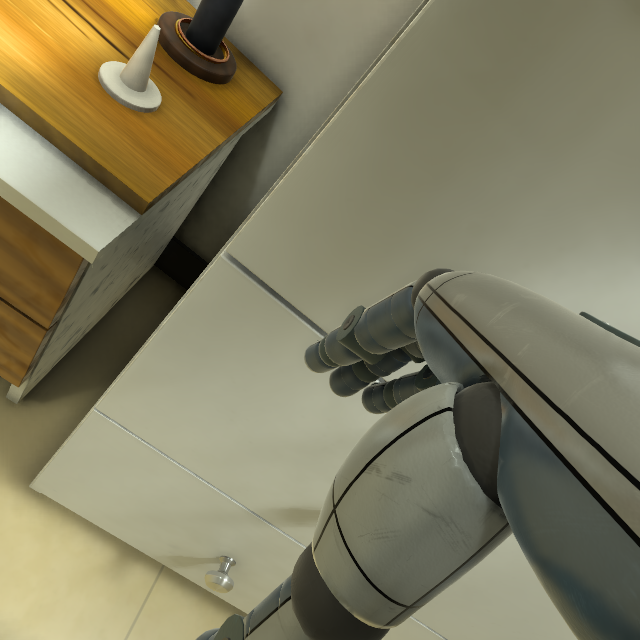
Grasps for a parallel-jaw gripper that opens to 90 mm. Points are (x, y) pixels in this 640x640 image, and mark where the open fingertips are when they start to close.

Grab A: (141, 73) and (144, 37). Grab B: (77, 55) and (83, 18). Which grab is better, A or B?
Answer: A

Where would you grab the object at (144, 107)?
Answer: [[126, 43], [163, 67]]

